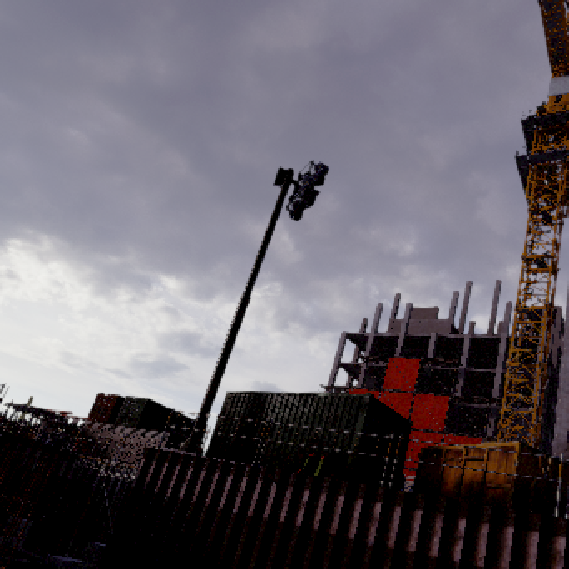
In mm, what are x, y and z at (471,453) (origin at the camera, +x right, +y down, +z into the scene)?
(4800, 4330, 12664)

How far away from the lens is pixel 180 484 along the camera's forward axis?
1532cm

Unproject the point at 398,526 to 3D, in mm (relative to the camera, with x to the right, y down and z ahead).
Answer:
(2548, 5403, 11101)

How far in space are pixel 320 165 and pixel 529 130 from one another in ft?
125

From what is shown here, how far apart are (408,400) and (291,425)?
1667 inches

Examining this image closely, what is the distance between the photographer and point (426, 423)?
51394mm

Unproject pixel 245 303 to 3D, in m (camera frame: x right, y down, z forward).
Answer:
(-1.21, 0.76, 18.92)

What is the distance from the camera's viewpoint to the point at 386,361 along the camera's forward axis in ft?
196

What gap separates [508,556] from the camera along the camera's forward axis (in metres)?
9.55

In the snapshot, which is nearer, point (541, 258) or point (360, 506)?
point (360, 506)

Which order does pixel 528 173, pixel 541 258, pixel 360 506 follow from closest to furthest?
pixel 360 506 < pixel 541 258 < pixel 528 173

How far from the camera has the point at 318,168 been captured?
66.6 feet

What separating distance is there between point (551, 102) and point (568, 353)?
34.6 metres

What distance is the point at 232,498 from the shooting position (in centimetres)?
1408

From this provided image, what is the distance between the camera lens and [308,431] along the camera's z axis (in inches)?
600

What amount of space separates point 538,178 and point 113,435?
4314 cm

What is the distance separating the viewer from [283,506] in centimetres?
1304

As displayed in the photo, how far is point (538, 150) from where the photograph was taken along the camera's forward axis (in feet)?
156

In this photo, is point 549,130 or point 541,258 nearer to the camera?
point 541,258

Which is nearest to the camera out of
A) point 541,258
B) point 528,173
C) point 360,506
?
point 360,506

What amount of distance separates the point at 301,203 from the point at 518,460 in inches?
523

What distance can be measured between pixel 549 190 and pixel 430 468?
43.9m
